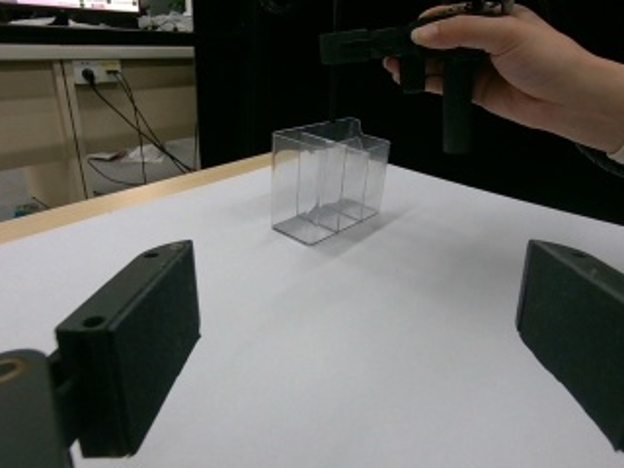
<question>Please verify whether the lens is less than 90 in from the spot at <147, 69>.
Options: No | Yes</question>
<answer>Yes</answer>
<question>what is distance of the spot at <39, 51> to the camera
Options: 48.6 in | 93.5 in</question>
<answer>48.6 in</answer>
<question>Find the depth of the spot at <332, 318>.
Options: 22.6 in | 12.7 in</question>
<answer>12.7 in</answer>
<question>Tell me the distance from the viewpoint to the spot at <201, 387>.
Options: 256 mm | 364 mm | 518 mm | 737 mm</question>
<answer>256 mm</answer>
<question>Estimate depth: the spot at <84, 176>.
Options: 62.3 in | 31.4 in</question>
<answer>62.3 in</answer>
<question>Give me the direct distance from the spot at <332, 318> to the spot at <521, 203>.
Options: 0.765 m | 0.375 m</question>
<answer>0.375 m</answer>
